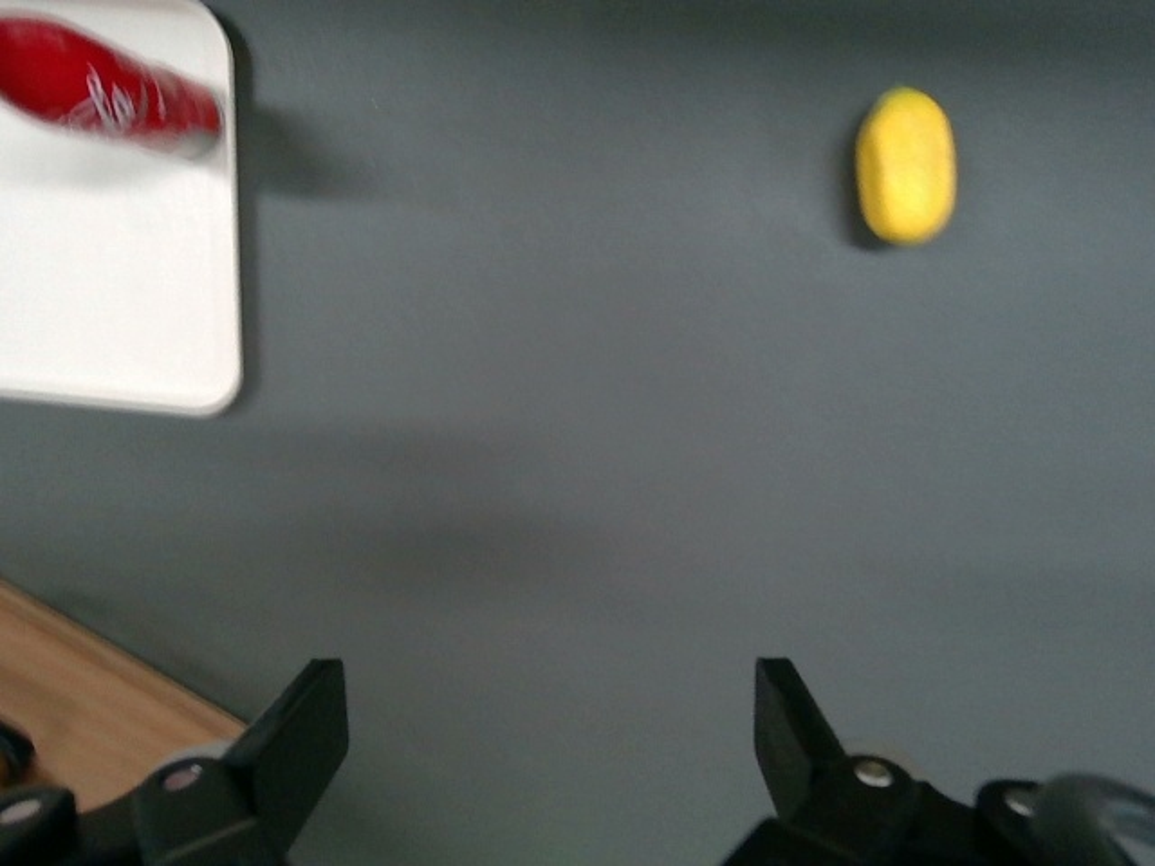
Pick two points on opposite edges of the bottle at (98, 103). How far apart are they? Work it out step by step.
True size ≈ 4.6 cm
Edge pixels: (87, 132), (120, 50)
Apparent size = √((120 - 87)² + (132 - 50)²) = 88 px
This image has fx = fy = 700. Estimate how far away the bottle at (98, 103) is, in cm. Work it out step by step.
Distance = focal length × true size / apparent size = 700 × 4.6 / 88 = 36.6 cm
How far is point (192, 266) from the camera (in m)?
0.464
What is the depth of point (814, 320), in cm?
45.8
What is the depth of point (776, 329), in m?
0.460
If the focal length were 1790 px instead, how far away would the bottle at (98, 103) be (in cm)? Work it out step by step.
Distance = focal length × true size / apparent size = 1790 × 4.6 / 88 = 93.6 cm
